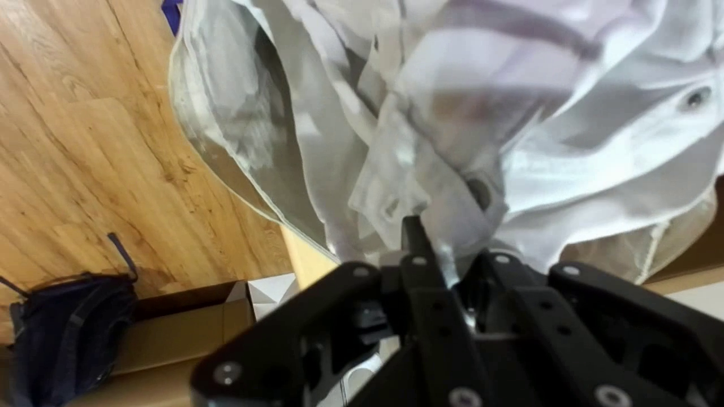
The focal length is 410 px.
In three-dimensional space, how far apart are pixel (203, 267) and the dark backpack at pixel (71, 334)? Roughly 0.47 metres in a straight line.
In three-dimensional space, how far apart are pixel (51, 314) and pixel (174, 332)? Roughly 0.41 metres in a straight line.
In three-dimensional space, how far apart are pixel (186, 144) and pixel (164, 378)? Roughly 0.87 metres in a straight line.
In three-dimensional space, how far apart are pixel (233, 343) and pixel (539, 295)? Roughly 0.07 metres in a straight line.
